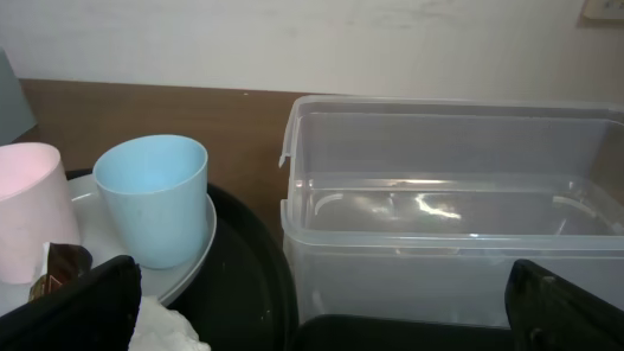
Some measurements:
### Quick one: tapping the blue cup near (149,172) to move it nearer the pink cup near (10,214). left or right side, as seen in the image?
Right

### Which side of the blue cup near (149,172), left or right from the camera's view, is farther from the pink cup near (10,214) for a hand to reach in?
Right

